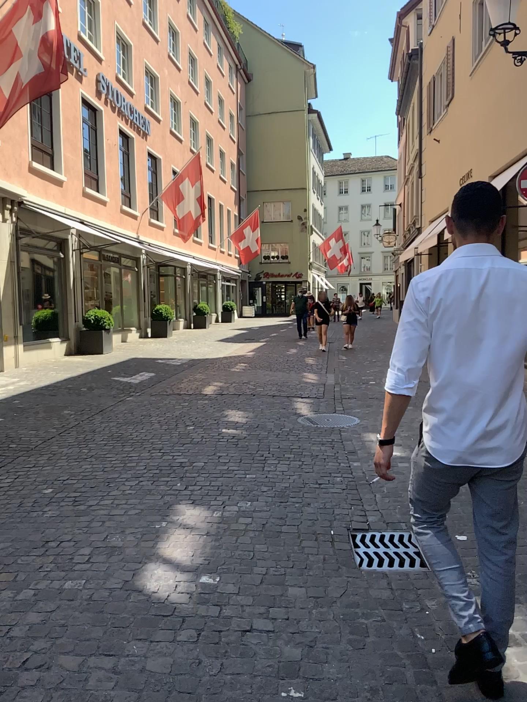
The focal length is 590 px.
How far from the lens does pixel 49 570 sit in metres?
2.99

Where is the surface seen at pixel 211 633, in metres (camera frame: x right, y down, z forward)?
(-0.22, 1.16, 2.39)

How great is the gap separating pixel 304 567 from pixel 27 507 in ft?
6.61

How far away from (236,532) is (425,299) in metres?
2.11

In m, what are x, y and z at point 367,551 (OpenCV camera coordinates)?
(0.57, 1.12, 3.24)

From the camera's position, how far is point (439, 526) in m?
2.08

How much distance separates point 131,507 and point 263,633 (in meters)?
1.71

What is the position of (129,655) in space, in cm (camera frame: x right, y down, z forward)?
(-52, 117, 224)

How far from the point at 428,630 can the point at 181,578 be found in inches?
46.2

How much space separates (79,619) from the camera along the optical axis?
2.50 metres

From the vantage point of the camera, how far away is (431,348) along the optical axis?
1960 millimetres

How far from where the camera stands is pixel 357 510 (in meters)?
3.87

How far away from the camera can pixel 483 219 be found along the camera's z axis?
76.1 inches

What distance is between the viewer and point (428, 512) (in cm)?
207

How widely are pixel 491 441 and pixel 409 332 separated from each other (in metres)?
0.44

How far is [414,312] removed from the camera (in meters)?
1.92

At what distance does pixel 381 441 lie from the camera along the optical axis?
2.10 meters
